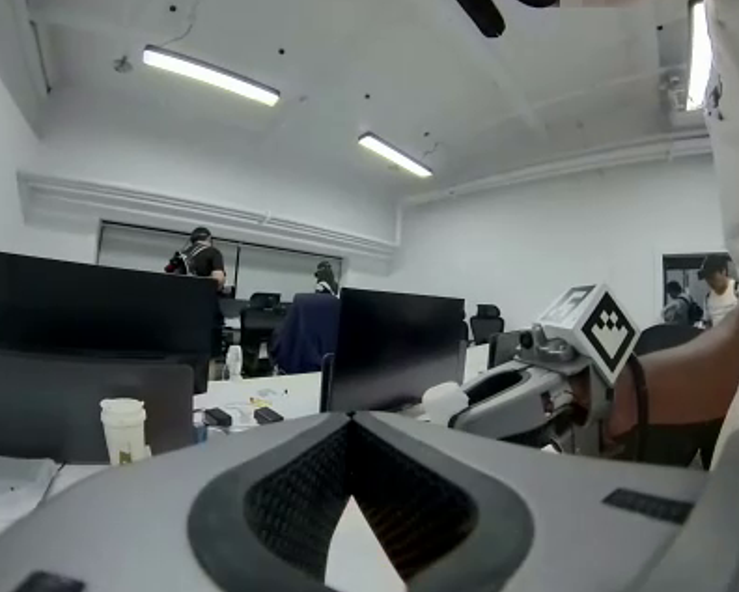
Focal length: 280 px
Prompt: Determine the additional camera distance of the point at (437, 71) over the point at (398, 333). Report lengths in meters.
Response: 1.55

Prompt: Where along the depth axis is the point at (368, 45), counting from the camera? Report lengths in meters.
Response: 2.07

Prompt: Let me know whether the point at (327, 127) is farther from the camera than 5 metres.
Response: no

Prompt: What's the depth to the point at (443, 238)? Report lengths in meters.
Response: 4.29

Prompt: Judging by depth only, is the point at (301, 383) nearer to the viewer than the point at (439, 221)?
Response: yes

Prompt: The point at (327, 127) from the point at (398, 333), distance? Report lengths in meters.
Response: 3.51

